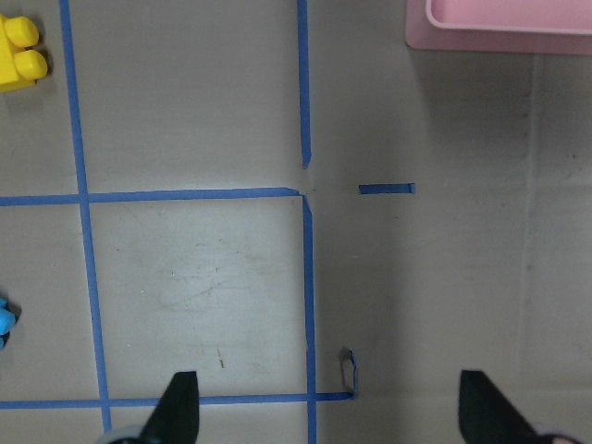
The yellow block at 18,52 sideways from the fingers: how far? Reply in plain English. -> The left-right offset of the yellow block at 18,52 with respect to the end effector is 11.3 in to the left.
In the gripper frame, how far must I translate up or down so I'm aligned with the yellow block at 18,52? Reply in plain English. -> Viewed through the wrist-mounted camera, the yellow block at 18,52 is displaced vertically from the gripper's boresight by 7.7 in up.
Project the fingertip-to-yellow block at 18,52 vector onto the approach axis: how long is it? Reply in plain English. -> Counting only the direction the gripper points, the yellow block at 18,52 is ahead of the jaw tips by 10.9 in.
